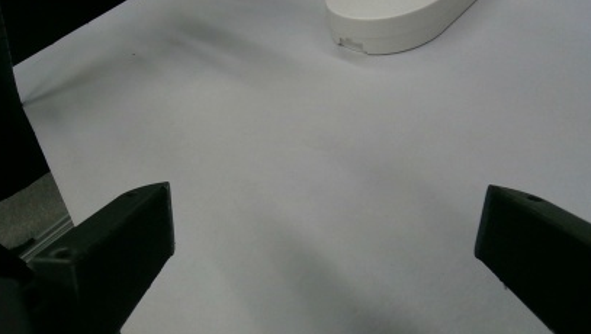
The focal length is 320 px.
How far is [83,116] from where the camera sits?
1.031 ft

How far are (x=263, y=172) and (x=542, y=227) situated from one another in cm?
15.6

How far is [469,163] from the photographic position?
0.168 m

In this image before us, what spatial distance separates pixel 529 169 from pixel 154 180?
23.1cm

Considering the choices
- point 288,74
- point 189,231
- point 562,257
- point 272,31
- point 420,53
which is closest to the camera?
point 562,257

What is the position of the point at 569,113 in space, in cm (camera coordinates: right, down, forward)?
(14.6, -2.8, 16.9)

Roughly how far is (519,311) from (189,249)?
0.536 feet

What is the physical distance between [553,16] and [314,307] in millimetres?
245

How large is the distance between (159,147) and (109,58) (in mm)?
209

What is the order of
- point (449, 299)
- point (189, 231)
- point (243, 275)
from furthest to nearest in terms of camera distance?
point (189, 231) > point (243, 275) > point (449, 299)

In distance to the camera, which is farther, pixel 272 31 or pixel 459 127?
pixel 272 31

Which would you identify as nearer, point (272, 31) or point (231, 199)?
point (231, 199)

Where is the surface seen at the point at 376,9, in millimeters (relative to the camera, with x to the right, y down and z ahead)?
(58, -113, 226)

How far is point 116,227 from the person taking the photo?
0.224 ft

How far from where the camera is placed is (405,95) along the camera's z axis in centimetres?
21.1

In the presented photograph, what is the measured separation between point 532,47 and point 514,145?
0.084 meters

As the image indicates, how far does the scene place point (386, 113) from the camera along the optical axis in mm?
205

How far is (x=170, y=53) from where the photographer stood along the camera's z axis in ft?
1.129

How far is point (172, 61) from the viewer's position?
331 millimetres

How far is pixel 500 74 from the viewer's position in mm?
198

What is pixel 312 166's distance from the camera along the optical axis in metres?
0.197

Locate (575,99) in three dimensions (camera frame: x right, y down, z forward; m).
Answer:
(0.153, -0.037, 0.173)

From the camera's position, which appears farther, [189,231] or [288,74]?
[288,74]
